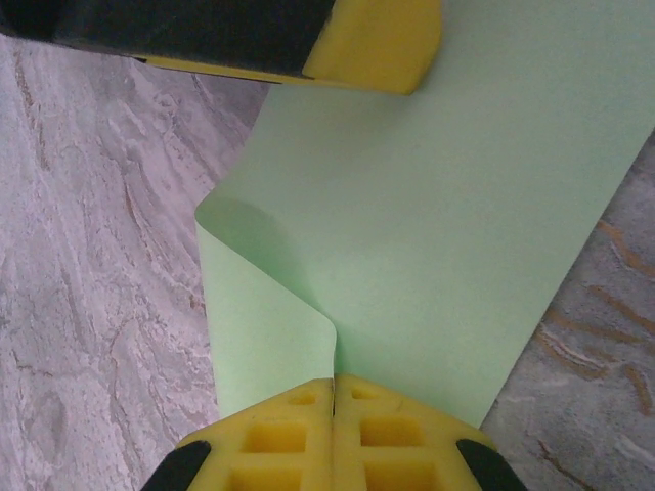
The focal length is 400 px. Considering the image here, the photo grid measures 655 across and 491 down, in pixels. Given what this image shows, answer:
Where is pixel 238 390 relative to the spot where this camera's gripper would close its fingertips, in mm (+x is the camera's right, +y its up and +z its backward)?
(-27, -7, -23)

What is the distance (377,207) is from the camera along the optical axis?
9.8cm

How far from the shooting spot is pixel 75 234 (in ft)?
0.607

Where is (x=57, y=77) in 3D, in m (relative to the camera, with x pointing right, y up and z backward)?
(-0.149, 0.093, -0.217)

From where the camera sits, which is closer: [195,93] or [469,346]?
[469,346]

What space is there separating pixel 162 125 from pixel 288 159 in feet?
0.233

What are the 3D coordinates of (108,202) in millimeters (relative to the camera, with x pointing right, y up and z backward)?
(-95, 19, -172)

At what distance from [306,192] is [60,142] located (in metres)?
0.167

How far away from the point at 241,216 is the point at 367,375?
2.41 inches

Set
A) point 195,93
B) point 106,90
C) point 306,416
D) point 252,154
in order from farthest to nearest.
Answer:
point 106,90
point 195,93
point 252,154
point 306,416

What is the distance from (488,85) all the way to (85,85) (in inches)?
7.76

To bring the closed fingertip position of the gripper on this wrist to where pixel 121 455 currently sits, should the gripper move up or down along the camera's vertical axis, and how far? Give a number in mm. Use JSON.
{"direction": "down", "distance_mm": 43}

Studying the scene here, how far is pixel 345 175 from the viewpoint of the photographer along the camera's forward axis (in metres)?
0.104

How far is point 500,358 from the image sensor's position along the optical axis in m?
0.081

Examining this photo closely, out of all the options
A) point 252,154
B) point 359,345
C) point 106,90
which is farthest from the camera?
point 106,90

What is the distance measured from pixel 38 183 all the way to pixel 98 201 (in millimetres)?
68

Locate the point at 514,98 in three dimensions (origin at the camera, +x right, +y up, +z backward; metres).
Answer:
(0.039, 0.031, -0.083)

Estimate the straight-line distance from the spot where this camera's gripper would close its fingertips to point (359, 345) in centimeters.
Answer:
1.4

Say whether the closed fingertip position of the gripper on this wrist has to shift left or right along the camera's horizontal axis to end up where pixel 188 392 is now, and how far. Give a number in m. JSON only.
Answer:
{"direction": "left", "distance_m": 0.047}

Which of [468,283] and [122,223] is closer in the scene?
[468,283]

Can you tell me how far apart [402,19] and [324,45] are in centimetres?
2.0

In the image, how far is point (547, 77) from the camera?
80mm

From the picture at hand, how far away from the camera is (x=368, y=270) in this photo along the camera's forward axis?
98 millimetres

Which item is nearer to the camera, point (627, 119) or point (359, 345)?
point (627, 119)

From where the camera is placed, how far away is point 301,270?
110mm

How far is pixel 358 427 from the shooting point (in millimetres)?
69

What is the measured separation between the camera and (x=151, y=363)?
0.143 m
